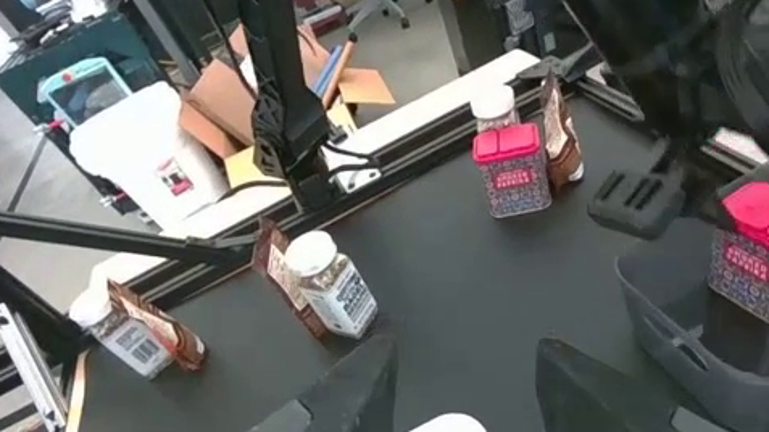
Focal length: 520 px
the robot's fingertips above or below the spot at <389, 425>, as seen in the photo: Above.
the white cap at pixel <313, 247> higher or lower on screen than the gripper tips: Higher.
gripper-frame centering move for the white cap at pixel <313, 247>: 107 millimeters left and 92 millimeters down.
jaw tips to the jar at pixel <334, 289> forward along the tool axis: 333 millimeters.
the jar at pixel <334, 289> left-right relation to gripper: Left.
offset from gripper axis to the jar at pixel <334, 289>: 89 millimeters left and 128 millimeters down.
